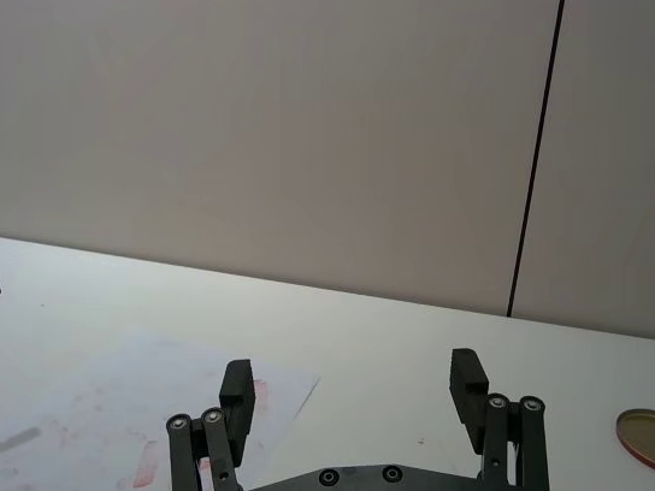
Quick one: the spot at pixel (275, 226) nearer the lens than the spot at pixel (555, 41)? No
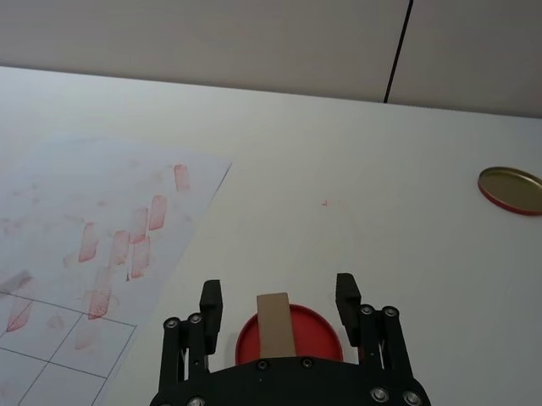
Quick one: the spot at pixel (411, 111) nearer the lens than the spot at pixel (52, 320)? No
